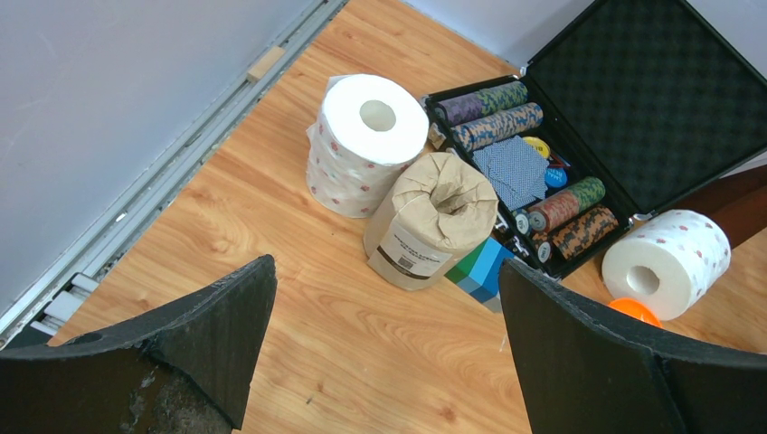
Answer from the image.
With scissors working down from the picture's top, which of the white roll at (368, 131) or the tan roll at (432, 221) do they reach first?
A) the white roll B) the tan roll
A)
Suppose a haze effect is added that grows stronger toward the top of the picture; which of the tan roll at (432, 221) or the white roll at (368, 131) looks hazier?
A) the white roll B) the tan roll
A)
